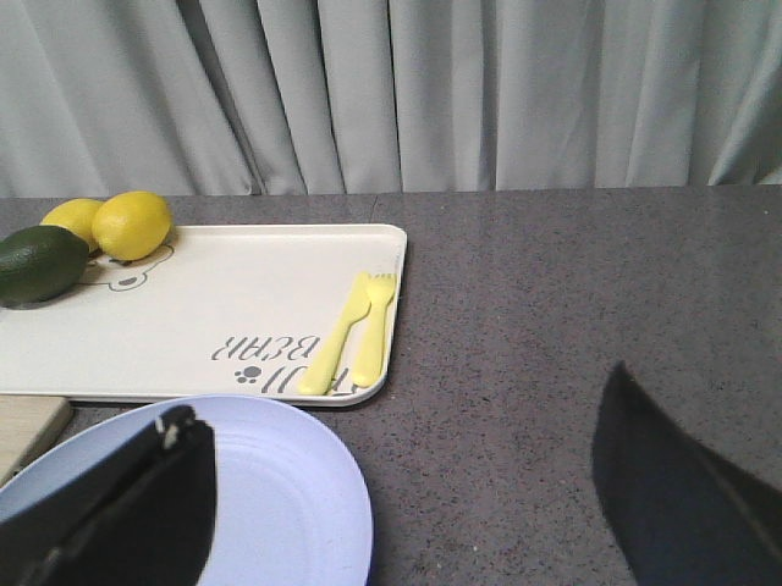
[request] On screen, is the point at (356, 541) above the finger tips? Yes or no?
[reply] No.
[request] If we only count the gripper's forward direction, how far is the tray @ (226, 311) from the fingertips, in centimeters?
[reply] 39.4 cm.
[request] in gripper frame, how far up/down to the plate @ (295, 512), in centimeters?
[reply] Down 17.8 cm.
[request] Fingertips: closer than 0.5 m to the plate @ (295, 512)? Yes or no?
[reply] Yes.
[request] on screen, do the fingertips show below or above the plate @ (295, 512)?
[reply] Above.
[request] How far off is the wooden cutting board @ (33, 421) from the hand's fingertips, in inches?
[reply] 15.4 in.
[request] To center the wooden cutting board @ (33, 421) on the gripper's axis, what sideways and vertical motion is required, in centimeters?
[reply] Left 24.6 cm, down 16.6 cm.
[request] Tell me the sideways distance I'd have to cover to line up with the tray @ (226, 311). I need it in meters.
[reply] Left 0.149 m.
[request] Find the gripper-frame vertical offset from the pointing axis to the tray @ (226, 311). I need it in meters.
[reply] Down 0.145 m.
